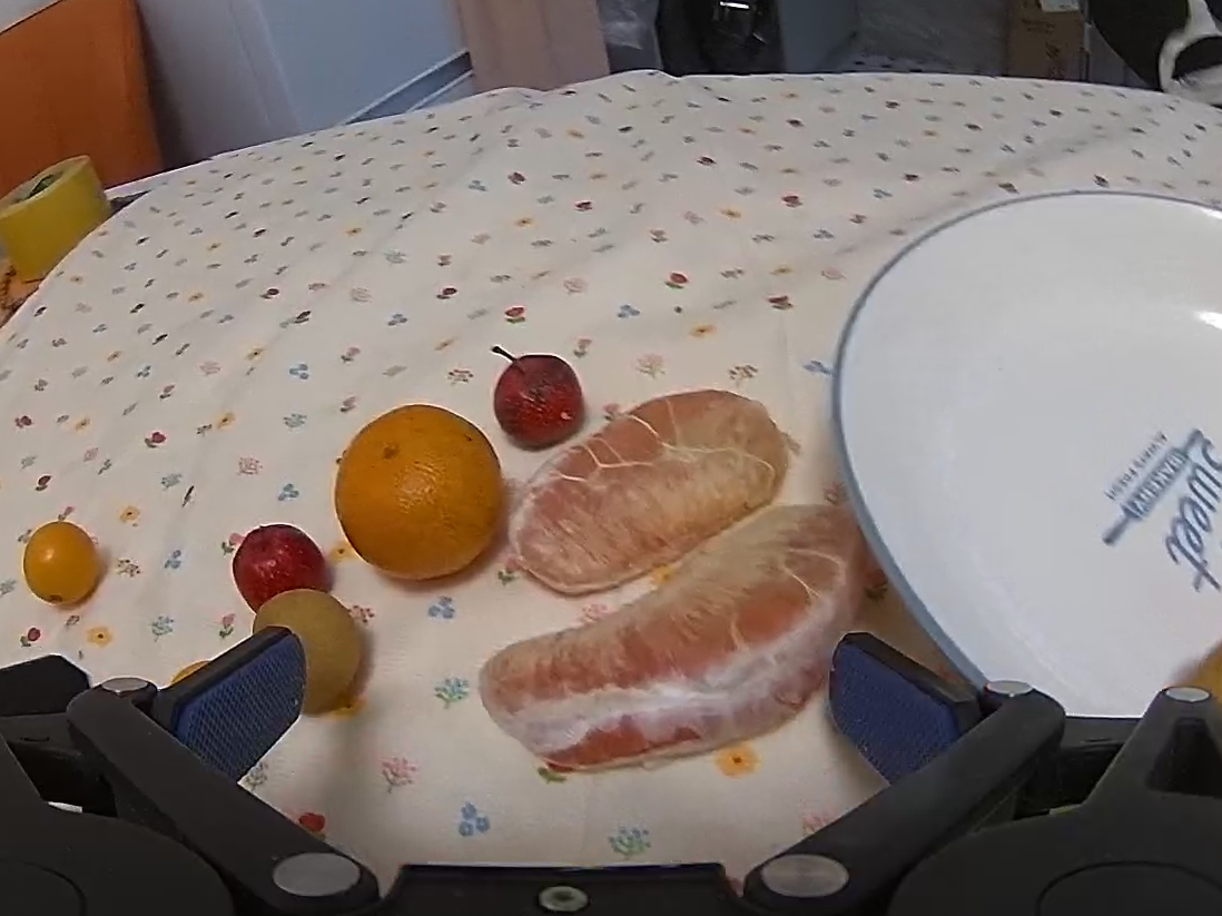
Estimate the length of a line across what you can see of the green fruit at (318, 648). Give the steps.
Actual span ≈ 2.8 cm
Endpoints: (284, 592), (347, 696)
Apparent span = sqrt((347 - 284)^2 + (696 - 592)^2) = 122 px
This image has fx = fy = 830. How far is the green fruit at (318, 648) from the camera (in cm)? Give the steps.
Distance from the camera = focal length * actual span / apparent span = 830 * 2.8 / 122 = 19.0 cm
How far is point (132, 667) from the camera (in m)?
0.199
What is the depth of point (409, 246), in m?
0.329
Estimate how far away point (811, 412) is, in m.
0.220
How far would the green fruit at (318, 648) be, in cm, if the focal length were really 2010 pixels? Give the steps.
Distance from the camera = focal length * actual span / apparent span = 2010 * 2.8 / 122 = 46.1 cm
